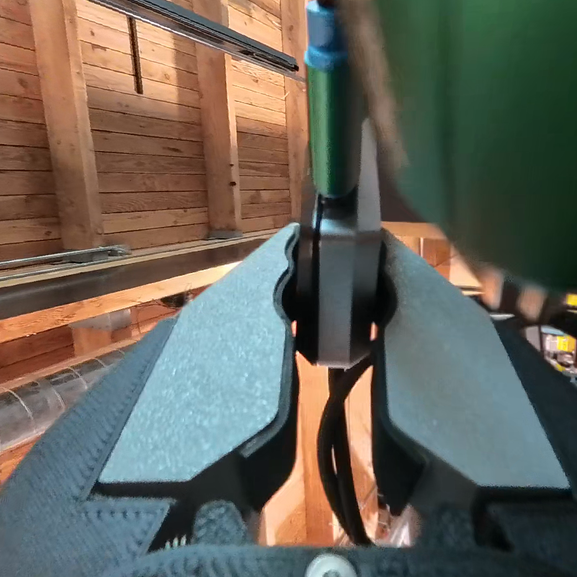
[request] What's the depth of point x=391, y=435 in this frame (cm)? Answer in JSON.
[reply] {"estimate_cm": 7.0}
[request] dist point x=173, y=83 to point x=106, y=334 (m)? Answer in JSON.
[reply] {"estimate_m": 1.922}
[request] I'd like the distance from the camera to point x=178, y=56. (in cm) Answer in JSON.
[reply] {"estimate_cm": 339.6}
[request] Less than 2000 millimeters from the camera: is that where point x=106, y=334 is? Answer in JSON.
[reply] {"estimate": false}
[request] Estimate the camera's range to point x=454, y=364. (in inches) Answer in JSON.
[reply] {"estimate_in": 3.2}
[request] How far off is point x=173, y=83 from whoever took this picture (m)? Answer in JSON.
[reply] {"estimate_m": 3.387}
